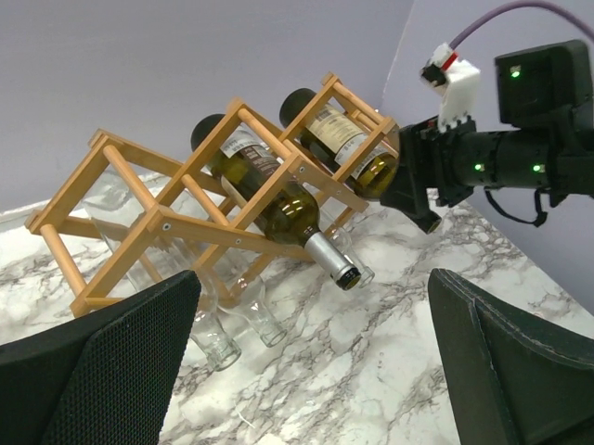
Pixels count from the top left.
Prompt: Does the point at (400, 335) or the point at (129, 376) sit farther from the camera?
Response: The point at (400, 335)

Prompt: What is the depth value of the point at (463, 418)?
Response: 0.109 m

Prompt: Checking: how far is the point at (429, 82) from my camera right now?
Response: 0.396 m

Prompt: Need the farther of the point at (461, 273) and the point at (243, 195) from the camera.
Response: The point at (461, 273)

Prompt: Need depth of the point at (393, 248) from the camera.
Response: 0.676 m

